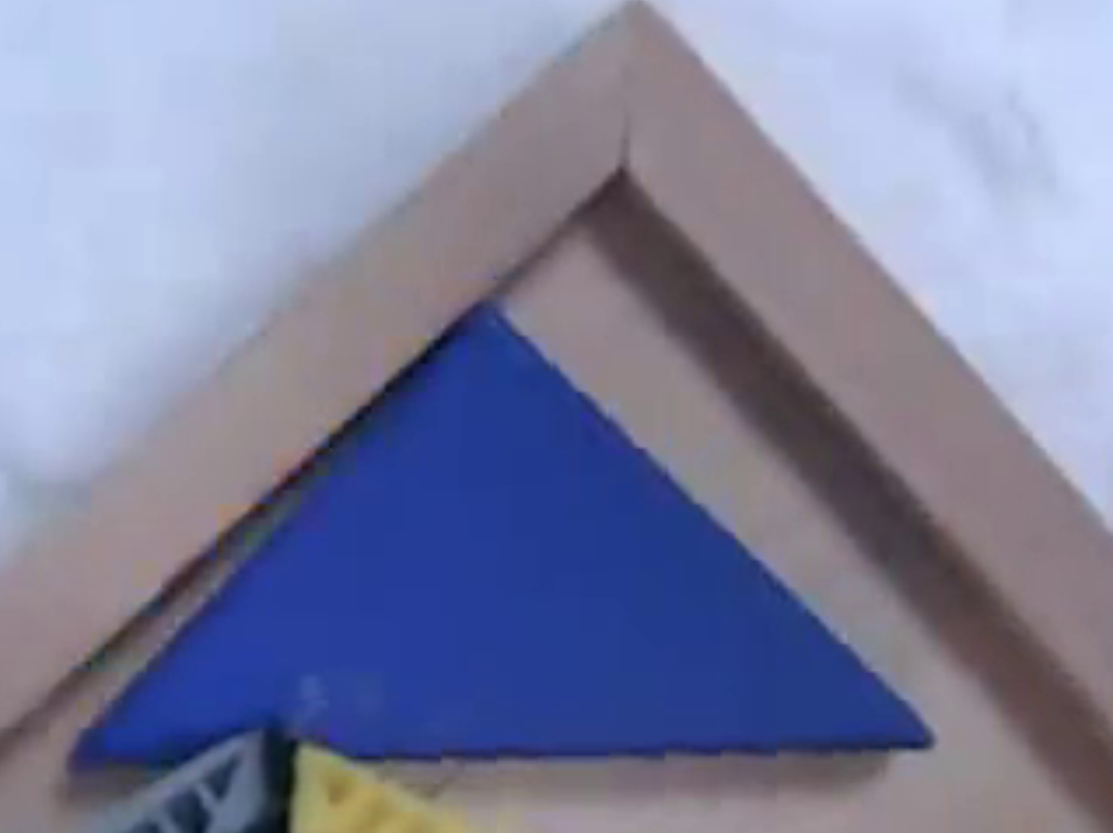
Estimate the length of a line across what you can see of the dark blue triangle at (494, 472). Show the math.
True size ≈ 3.6 cm
Endpoints: (490, 309), (502, 753)
Size in the image = √((502 − 490)² + (753 − 309)²) = 444 px
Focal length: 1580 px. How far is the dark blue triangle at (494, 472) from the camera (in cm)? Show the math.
Depth = focal length × true size ÷ size in the image = 1580 × 3.6 ÷ 444 = 12.8 cm
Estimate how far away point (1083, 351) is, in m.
0.132
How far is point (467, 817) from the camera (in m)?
0.133
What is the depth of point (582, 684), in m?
0.128
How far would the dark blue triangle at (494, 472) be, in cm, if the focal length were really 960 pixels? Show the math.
Depth = focal length × true size ÷ size in the image = 960 × 3.6 ÷ 444 = 7.8 cm
